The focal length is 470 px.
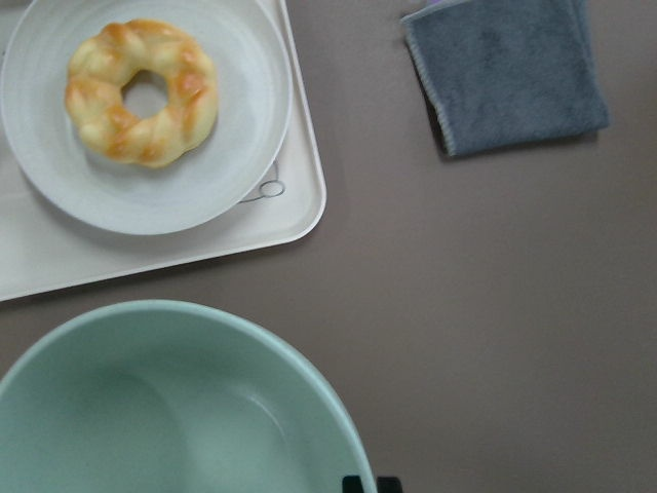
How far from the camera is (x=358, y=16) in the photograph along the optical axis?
361mm

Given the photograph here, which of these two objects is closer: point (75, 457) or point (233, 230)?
point (75, 457)

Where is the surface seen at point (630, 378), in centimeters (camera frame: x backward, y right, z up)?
(-35.1, 22.3, -9.9)

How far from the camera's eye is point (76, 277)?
34.4cm

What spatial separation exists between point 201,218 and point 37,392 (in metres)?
0.183

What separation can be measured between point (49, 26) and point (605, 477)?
51.7 cm

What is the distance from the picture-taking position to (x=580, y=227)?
1.170 ft

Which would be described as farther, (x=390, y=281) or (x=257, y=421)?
(x=390, y=281)

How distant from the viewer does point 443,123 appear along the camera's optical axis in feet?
1.151

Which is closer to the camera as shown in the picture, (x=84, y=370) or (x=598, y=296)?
(x=84, y=370)

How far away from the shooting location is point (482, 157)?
0.358 m

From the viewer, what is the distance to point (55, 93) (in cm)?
34.2

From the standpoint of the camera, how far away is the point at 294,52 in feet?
1.158

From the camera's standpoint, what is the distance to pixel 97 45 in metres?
0.326

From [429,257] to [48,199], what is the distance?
273 mm

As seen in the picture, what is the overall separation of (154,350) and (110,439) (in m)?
0.040

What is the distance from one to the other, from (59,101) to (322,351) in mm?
264

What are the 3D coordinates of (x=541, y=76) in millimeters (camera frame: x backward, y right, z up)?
(-356, 159, 127)

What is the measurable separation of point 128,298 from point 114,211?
0.211 ft

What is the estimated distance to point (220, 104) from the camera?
0.350m

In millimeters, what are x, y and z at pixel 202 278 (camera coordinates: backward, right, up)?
(-348, -93, -25)
